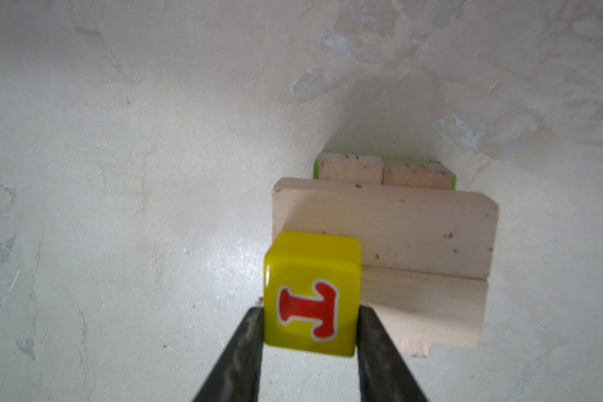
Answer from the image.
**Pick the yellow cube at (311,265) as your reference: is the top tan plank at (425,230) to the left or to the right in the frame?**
right

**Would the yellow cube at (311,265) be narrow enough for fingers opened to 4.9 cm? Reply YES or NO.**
YES

